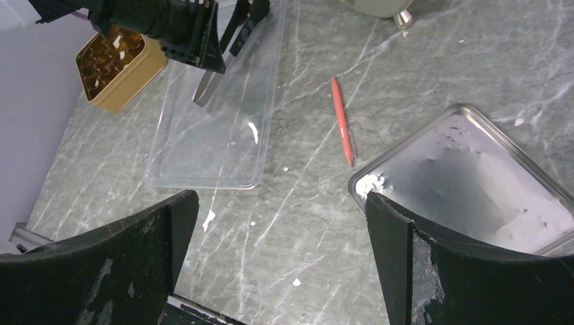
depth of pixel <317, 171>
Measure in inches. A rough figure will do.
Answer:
17 in
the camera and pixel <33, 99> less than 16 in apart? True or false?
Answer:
false
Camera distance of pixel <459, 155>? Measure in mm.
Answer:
353 mm
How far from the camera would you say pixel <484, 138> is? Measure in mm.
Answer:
348 mm
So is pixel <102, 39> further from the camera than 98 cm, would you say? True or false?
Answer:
false
